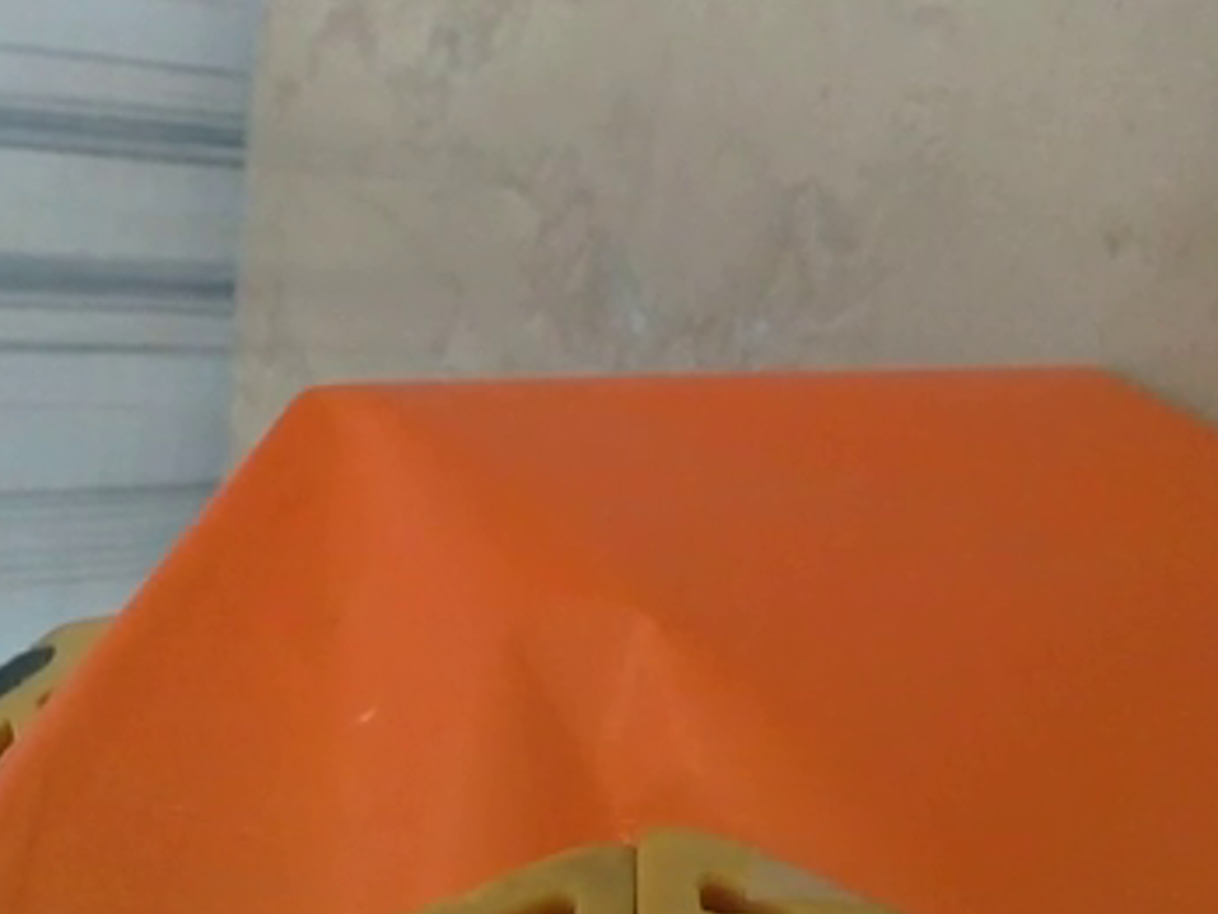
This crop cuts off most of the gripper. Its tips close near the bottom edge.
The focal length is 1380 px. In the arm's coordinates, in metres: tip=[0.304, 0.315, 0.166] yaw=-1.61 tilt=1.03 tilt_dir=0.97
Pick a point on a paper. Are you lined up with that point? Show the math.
Paper: at (929, 625)
Where the gripper would land, going straight down: (1023, 811)
Gap right in the picture ≈ -0.022 m
Gap up in the picture ≈ 0.012 m
Picture right, in the arm's axes = (cos(yaw), sin(yaw)) = (cos(-1.61), sin(-1.61)) = (-0.039, -0.999)
Picture up, in the arm's axes = (-sin(yaw), cos(yaw)) = (0.999, -0.039)
Move = gap right × picture right + gap up × picture up = -0.022 × (-0.039, -0.999) + 0.012 × (0.999, -0.039) = (0.013, 0.022) m
Goal = tip + move = (0.304, 0.315) + (0.013, 0.022) = (0.317, 0.337) m
Length of the move = √(0.013² + 0.022²) = 0.026 m
Lined up (within 0.02 m)? 0.026 ≥ 0.02, so no
